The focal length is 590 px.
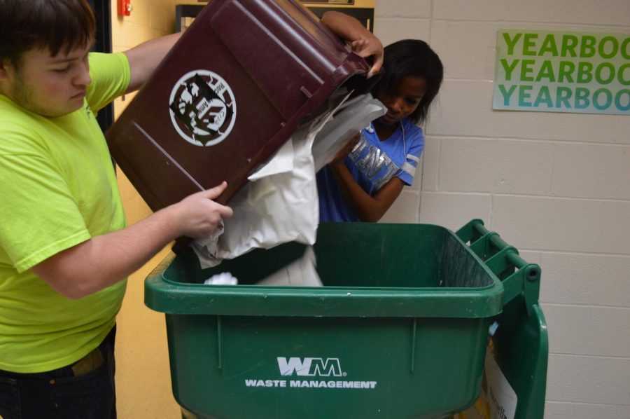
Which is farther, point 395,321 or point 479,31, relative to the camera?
point 479,31

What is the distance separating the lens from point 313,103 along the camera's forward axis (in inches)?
39.5

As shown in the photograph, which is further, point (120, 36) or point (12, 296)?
point (120, 36)

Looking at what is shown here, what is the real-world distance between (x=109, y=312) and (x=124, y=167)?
0.30 metres

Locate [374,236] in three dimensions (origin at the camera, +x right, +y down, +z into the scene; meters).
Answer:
(0.15, 0.07, 1.51)

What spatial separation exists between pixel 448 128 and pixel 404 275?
0.56m

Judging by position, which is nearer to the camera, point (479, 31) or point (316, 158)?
point (316, 158)

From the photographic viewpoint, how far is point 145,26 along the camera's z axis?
16.0 feet

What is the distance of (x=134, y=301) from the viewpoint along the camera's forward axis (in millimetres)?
3631

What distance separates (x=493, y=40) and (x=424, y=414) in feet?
3.90

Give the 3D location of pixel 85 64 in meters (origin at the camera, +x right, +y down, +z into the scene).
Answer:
(-0.39, -0.25, 1.00)

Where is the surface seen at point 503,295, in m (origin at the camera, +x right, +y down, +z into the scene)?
(0.36, 0.16, 1.11)

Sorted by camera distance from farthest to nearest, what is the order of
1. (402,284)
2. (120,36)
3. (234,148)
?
(120,36)
(402,284)
(234,148)

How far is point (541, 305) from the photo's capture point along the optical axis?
77.0 inches

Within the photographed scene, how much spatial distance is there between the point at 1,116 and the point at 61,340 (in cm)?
44

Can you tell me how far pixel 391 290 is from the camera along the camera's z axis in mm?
1000

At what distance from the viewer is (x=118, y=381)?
2.62 m

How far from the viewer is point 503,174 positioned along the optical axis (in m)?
1.87

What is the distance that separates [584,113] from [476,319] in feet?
3.52

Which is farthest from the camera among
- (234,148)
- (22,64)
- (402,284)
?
(402,284)

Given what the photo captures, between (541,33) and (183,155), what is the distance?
1209 mm

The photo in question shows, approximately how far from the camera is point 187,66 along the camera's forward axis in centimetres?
112

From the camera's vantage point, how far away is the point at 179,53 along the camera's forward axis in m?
1.13
